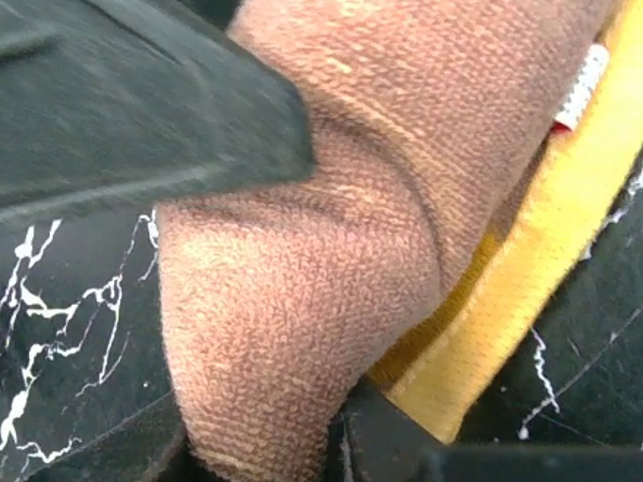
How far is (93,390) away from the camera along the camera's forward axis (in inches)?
9.19

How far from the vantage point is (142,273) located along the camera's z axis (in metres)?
0.22

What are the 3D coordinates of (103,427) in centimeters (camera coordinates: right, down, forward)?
(-8.1, 6.9, 22.9)

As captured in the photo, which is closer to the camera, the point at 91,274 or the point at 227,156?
the point at 227,156

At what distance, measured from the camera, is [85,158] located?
0.09m

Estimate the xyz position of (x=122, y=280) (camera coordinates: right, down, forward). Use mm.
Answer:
(-72, 14, 227)

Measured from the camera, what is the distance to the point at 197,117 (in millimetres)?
82

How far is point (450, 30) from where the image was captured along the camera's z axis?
10.5cm

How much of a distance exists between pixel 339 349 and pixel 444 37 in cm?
5.3

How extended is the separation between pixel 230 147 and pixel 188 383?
40 mm

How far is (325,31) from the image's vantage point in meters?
0.10

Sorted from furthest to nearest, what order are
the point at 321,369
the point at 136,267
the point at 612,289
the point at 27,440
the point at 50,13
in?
the point at 27,440, the point at 136,267, the point at 612,289, the point at 321,369, the point at 50,13

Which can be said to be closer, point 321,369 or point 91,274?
point 321,369

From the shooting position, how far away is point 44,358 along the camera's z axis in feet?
0.84

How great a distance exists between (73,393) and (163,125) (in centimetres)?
19.0

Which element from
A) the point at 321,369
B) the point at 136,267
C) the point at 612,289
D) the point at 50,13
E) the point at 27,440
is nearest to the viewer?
the point at 50,13

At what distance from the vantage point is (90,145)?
87mm

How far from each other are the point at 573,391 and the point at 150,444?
91mm

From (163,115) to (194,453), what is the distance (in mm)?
46

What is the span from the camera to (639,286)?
0.13m

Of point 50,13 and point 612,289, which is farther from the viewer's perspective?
point 612,289

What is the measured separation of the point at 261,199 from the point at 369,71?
2.7cm

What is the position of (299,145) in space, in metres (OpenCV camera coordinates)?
(-0.003, -0.012, 0.083)
